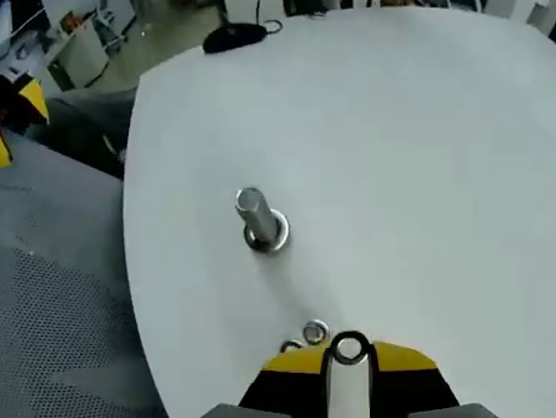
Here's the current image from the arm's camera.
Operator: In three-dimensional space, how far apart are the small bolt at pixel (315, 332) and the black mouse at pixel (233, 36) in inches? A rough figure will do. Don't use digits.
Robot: Eighteen inches
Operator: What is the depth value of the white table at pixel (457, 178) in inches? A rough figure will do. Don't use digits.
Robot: Eight inches
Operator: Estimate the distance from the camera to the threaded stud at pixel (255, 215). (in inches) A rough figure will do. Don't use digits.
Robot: Six inches
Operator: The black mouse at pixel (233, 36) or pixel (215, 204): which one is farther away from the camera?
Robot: The black mouse at pixel (233, 36)
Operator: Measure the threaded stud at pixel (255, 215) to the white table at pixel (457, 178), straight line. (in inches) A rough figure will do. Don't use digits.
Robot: Eight inches
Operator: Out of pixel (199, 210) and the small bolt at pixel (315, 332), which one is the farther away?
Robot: Pixel (199, 210)
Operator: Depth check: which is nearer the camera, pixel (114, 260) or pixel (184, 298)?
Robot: Pixel (184, 298)
